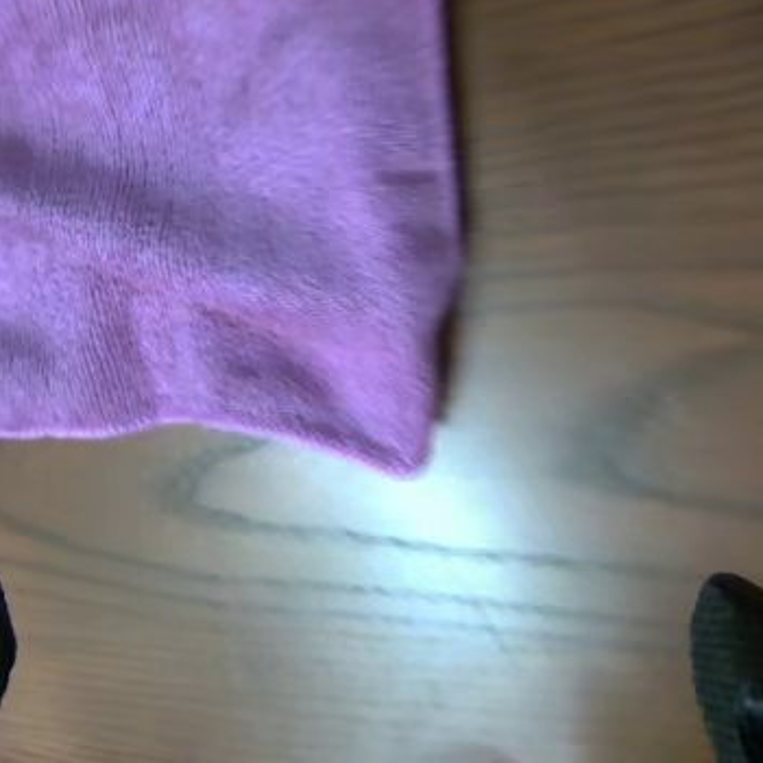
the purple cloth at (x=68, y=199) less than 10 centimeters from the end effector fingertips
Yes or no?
No
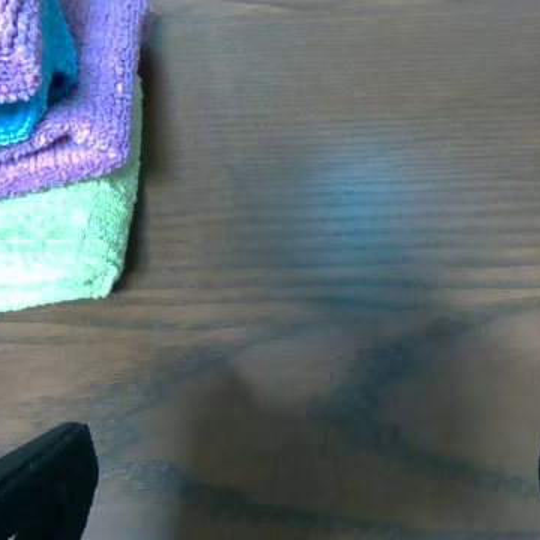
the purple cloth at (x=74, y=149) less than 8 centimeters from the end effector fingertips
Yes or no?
No
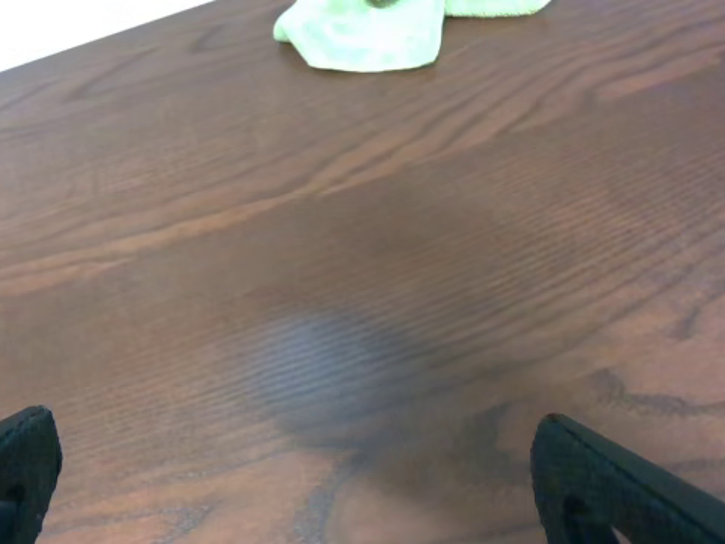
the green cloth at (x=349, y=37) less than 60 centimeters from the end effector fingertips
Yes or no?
Yes
